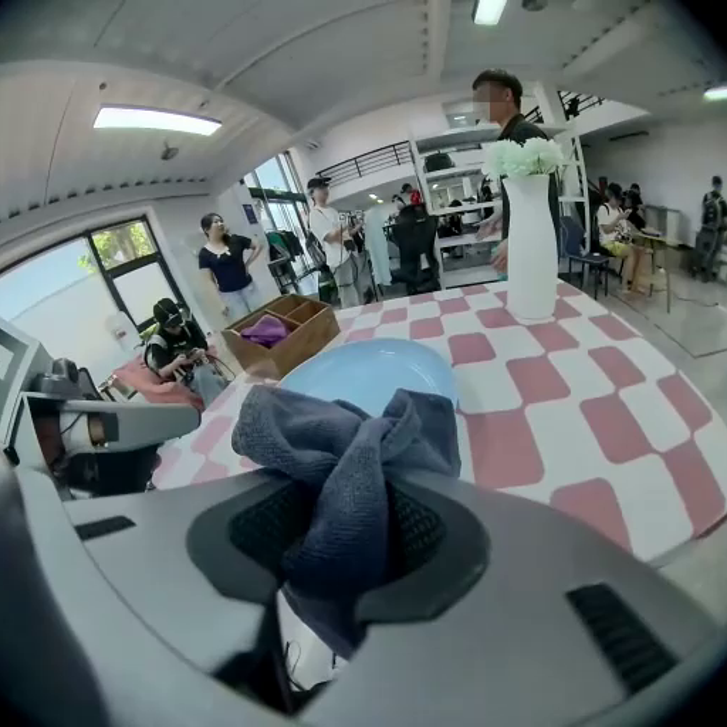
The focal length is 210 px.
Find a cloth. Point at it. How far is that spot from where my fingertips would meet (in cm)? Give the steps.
Where the fingertips would meet: pixel (330, 459), depth ≈ 10.7 cm
Cloth: pixel (269, 331), depth ≈ 37.5 cm
Forward = object depth − fingertip depth = 37.5 − 10.7 = 26.8 cm
Right of the fingertips ≈ -12.9 cm
Down from the fingertips ≈ -10.1 cm
Distance = √(forward² + right² + down²) = √(26.8² + (-12.9)² + (-10.1)²) = 31.4 cm
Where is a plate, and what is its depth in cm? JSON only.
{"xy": [364, 375], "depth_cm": 32.6}
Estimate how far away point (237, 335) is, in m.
0.393
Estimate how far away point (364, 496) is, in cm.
7.5
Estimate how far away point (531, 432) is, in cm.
16.6
